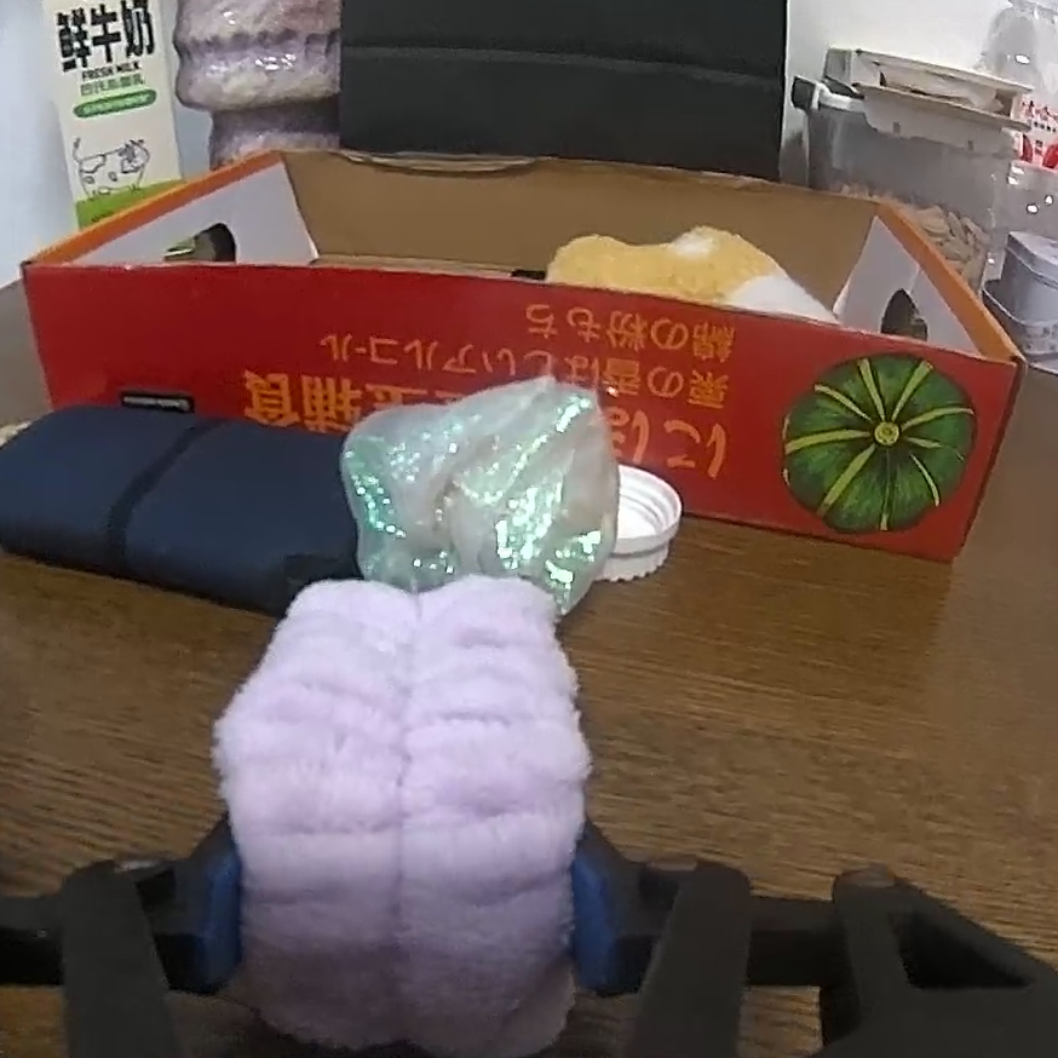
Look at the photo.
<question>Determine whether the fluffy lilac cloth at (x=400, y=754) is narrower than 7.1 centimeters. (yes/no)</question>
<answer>Yes</answer>
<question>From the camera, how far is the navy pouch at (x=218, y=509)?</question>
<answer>0.231 meters</answer>
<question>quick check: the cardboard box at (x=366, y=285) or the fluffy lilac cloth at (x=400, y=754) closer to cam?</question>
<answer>The fluffy lilac cloth</answer>
